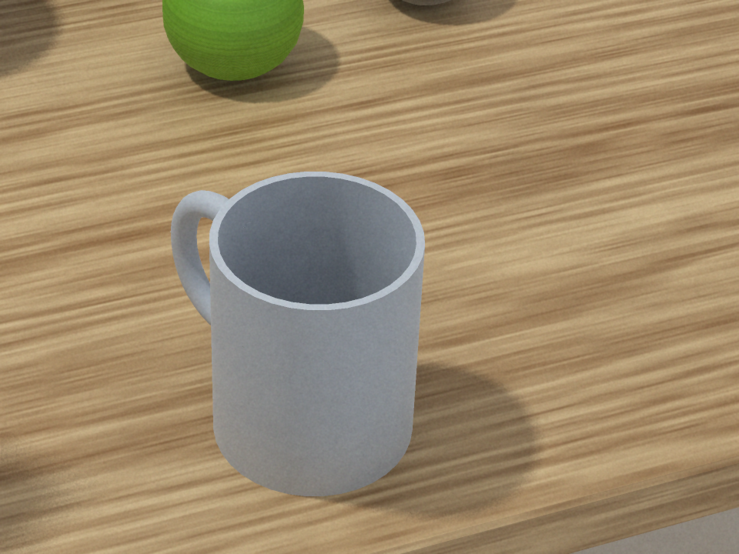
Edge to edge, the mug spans 7.6 cm.
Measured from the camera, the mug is 70.4 cm away.
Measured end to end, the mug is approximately 11.8 cm.
